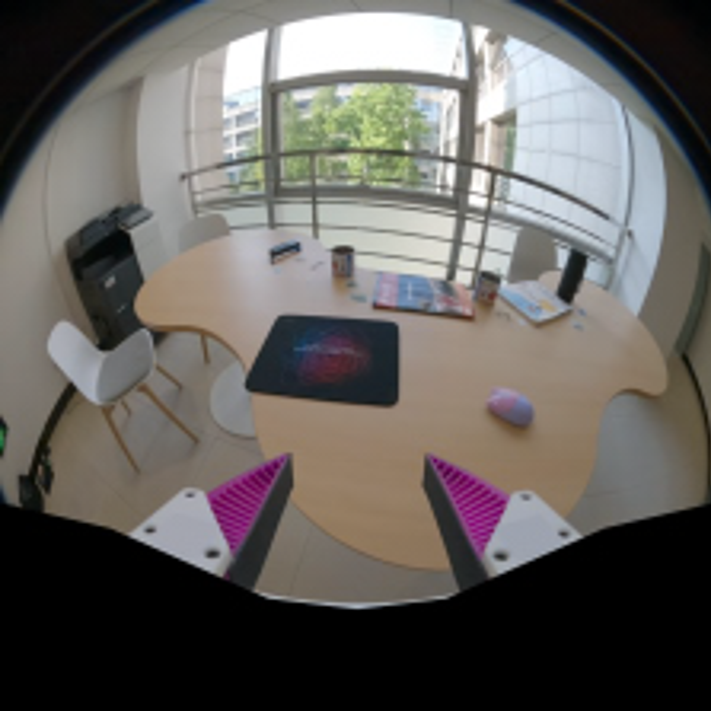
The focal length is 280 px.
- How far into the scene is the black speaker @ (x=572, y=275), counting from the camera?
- Roughly 29.8 inches.
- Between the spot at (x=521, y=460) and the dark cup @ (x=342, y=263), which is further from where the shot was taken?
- The dark cup @ (x=342, y=263), it's more distant.
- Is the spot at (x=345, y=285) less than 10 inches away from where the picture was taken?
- No.
